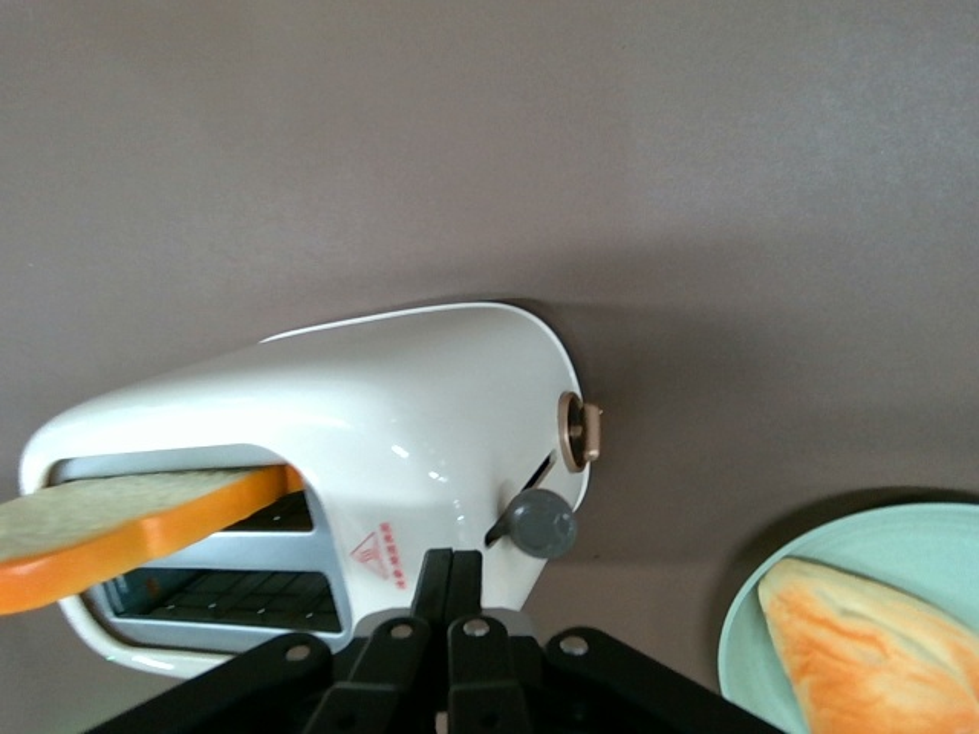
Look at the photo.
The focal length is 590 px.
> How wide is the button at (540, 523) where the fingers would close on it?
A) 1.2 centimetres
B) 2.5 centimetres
B
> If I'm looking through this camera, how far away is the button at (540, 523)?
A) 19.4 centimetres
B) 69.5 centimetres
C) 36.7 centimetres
A
